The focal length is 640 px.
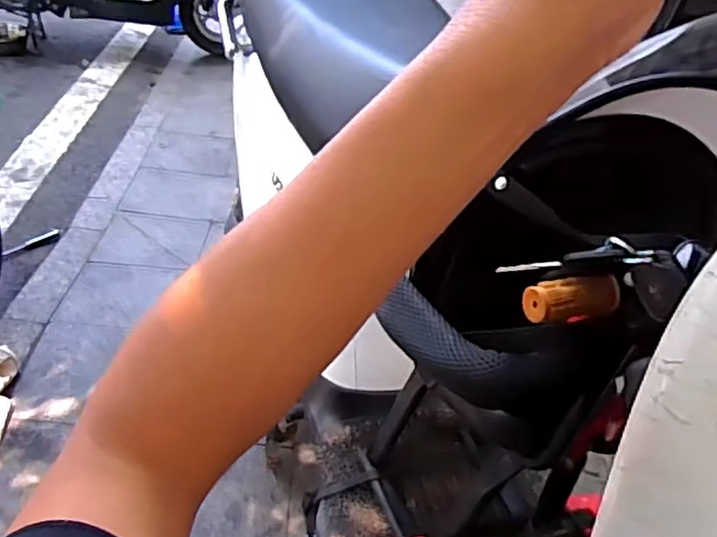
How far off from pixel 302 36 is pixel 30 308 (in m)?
0.951

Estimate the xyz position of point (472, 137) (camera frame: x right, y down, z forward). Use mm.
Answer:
(35, -43, 238)

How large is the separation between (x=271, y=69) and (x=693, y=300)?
2.258ft

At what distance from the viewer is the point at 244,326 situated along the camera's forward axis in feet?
0.849

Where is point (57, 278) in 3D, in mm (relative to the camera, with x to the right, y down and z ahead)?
(-764, 23, 1499)

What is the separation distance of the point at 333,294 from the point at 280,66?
0.655m

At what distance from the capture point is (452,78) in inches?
9.00

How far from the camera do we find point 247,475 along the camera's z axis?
111.9 centimetres

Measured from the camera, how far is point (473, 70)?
0.743ft

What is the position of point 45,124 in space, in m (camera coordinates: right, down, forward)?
(-1.112, -0.509, 2.150)

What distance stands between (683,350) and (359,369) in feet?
1.974

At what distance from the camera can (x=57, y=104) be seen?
2.280 m

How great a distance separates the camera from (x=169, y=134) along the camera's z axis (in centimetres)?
221.0

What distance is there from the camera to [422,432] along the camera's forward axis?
88.9cm

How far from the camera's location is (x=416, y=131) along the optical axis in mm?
236

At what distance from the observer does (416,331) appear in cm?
51.8
